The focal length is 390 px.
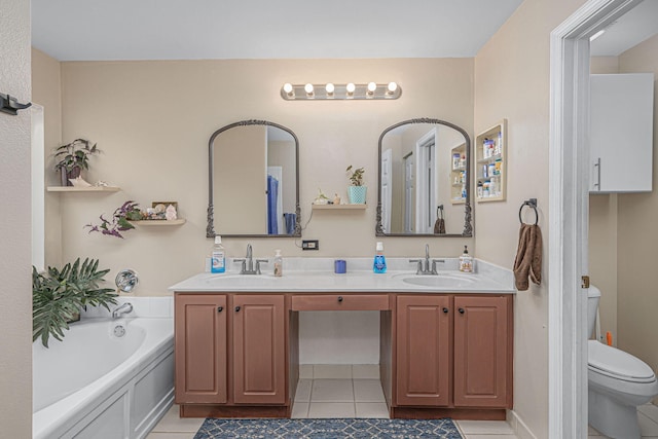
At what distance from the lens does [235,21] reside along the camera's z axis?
2.38 metres

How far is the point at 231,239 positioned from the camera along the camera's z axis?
2.95m

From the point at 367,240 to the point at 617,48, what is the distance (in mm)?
2131

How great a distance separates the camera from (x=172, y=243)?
295cm

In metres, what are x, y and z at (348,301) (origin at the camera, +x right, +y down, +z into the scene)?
(0.11, 0.49, 2.35)

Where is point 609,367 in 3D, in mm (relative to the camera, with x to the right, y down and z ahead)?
(1489, 787, 2098)

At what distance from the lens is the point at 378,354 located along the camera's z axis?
297cm

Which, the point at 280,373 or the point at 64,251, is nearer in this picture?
the point at 280,373

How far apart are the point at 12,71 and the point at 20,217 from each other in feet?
1.22

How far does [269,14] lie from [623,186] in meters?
2.40

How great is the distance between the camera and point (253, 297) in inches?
92.6

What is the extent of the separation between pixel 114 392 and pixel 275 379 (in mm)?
847

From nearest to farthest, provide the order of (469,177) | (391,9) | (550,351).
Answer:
1. (550,351)
2. (391,9)
3. (469,177)

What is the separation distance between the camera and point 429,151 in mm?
2928

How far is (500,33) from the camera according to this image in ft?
8.13

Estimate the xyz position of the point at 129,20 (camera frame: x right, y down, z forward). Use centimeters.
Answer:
(-120, -119, 236)

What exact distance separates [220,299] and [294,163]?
3.73 ft

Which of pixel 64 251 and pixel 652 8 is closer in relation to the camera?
pixel 652 8

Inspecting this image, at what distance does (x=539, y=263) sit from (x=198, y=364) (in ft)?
6.46

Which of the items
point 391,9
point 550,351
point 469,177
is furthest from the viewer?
point 469,177

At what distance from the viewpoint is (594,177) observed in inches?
98.3

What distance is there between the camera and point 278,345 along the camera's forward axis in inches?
92.1
